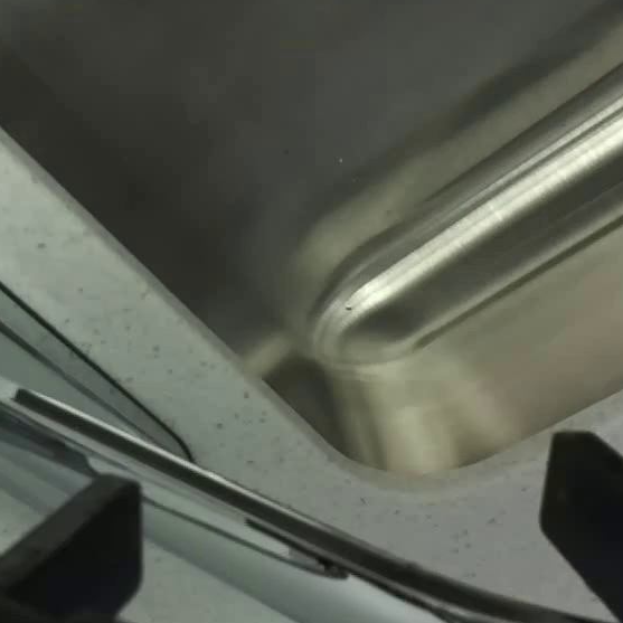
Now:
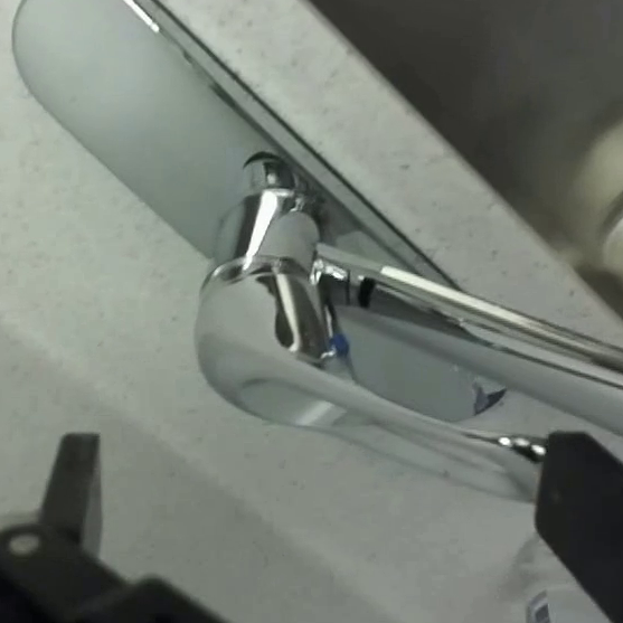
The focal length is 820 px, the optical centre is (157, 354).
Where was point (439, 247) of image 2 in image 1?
[93, 342]
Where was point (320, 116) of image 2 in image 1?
out of view
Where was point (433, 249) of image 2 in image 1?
[88, 344]
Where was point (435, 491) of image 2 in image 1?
hidden
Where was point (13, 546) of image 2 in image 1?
on the gripper
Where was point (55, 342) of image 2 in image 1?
out of view
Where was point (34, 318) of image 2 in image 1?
out of view
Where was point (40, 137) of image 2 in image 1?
out of view
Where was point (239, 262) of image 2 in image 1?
out of view
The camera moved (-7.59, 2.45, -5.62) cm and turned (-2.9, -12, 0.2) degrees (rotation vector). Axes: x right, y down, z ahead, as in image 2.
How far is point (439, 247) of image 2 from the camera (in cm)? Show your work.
In image 1: (93, 342)
Lens distortion: small
With the camera's turn undone = (93, 342) rotated by (2.9, 12, -0.2) degrees = (265, 300)
Disparity in x = 265 - 439 = -174 px
Pixels from centre = 265 - 157 = 108 px
Depth = (focal length × move right - pixels from centre × move ahead) / disparity = (820 × (-7.59) - 108 × (-5.62)) / (-174) = (-6223.8 - (-606.96)) / (-174) = -5616.84 / (-174) = 32.3 cm
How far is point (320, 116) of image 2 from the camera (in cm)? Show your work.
In image 1: out of view, so can't triangulate
Depth ≈ 30.5 cm
